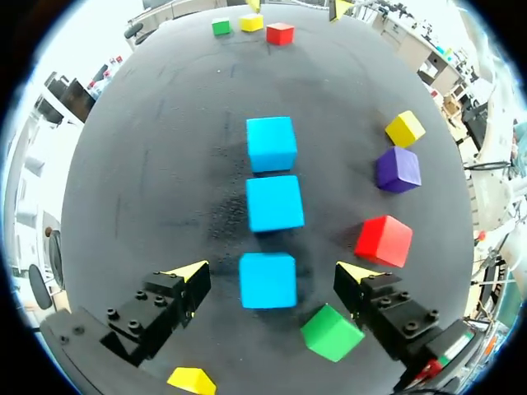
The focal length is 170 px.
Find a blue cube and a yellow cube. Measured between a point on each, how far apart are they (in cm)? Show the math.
Blue cube: at (272, 143), depth ≈ 10.7 cm
Yellow cube: at (405, 129), depth ≈ 12.4 cm
Offset across the image ≈ 13.8 cm
Depth offset = 12.4 - 10.7 = 1.7 cm
Total distance = √(offset across the image² + depth offset²) = √(13.8² + 1.7²) = 13.9 cm
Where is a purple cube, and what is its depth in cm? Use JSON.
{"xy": [398, 166], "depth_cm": 10.7}
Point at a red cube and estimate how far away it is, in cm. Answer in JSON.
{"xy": [384, 239], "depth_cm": 9.5}
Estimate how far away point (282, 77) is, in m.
0.160
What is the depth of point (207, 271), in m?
0.100
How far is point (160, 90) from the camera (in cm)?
15.4
